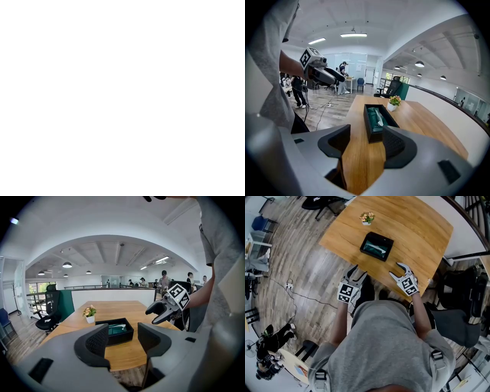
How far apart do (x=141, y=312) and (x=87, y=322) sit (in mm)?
583

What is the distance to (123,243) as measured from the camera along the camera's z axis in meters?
2.112

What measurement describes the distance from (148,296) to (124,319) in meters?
1.043

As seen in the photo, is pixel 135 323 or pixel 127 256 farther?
pixel 127 256

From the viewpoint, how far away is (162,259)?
3.027 m

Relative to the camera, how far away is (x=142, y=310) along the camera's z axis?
71.2cm

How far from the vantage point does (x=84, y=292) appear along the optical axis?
1017mm

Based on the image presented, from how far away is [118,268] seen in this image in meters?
5.718

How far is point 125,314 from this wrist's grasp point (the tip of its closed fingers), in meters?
0.546

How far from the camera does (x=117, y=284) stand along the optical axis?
6.075 meters

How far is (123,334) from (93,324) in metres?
0.299

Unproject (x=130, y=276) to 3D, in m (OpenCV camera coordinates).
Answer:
(0.910, -1.860, 5.868)

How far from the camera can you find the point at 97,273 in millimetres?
5527

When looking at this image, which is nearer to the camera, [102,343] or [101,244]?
[102,343]

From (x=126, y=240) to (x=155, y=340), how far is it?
68.88 inches

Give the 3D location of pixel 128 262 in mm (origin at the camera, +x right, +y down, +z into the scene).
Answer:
(639, -3118, 5352)

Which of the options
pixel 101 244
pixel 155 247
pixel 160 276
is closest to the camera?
pixel 155 247

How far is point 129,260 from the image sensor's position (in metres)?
5.089

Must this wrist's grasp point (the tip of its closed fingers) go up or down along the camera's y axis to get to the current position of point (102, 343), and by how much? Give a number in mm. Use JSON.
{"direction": "down", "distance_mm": 20}

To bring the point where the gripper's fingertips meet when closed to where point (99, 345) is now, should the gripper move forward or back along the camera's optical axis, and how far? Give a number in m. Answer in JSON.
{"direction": "back", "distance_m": 0.050}

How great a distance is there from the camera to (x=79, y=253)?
3.166 metres

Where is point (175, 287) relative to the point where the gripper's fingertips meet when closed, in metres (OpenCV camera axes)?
(0.229, -0.081, 0.089)

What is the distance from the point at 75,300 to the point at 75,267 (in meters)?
6.385

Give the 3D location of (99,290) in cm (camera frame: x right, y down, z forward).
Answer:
(-43.4, -5.3, 106.2)

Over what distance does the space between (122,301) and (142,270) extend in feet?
19.235

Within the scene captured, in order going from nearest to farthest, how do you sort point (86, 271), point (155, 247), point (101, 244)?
point (155, 247) < point (101, 244) < point (86, 271)

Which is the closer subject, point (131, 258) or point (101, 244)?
point (101, 244)
